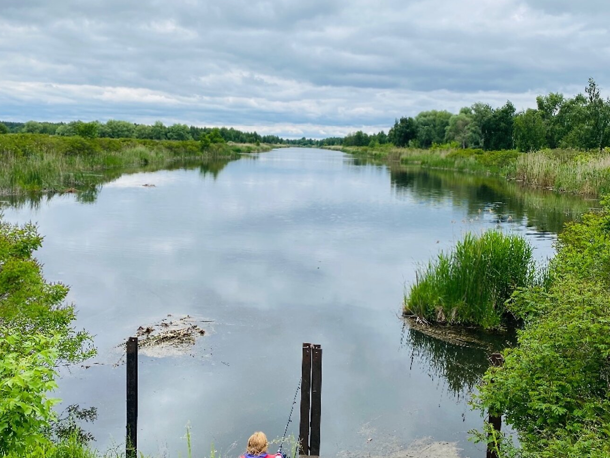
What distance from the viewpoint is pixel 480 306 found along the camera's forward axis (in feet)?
35.6

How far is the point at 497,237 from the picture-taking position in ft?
37.0

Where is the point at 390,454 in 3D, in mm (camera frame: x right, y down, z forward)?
(1023, 2718, 6754)

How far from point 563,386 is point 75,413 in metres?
5.85

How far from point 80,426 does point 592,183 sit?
99.9 ft

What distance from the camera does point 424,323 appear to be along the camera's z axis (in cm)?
1105

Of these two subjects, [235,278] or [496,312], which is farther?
[235,278]

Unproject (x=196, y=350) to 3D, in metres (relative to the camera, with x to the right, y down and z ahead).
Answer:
(-1.85, 2.07, 9.40)

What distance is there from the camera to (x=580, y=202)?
28.4 meters

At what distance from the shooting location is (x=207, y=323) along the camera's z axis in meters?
10.7

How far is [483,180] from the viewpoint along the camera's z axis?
4435cm

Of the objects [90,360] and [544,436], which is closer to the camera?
[544,436]

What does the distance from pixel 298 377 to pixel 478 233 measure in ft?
29.7

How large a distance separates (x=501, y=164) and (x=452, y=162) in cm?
747

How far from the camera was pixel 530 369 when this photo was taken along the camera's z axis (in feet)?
16.3

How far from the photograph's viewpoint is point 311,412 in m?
6.11

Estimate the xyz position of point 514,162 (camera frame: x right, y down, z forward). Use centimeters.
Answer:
(1790, -573, 4784)

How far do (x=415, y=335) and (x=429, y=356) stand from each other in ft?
2.82

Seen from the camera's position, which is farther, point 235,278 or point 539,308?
point 235,278

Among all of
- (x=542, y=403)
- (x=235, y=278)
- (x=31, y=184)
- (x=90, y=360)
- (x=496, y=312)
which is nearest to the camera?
(x=542, y=403)

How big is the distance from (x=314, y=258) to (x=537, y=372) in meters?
11.8

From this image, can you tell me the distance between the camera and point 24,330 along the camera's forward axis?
6.85 meters

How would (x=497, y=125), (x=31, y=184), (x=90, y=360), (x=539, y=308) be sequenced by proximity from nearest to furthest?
(x=539, y=308)
(x=90, y=360)
(x=31, y=184)
(x=497, y=125)
